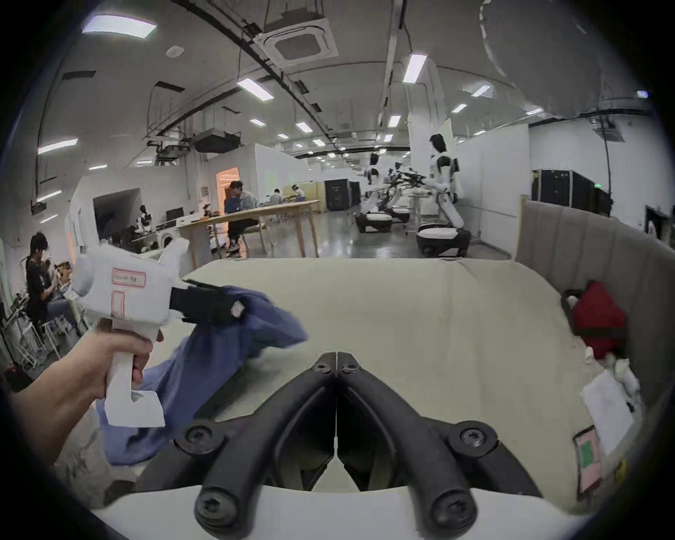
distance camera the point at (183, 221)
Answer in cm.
around 207.3 cm
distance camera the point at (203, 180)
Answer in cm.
around 602.6 cm
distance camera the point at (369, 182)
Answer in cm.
around 347.4 cm
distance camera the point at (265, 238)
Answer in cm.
around 344.7 cm
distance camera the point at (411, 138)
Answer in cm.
around 475.4 cm
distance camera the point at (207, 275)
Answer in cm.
around 101.2 cm
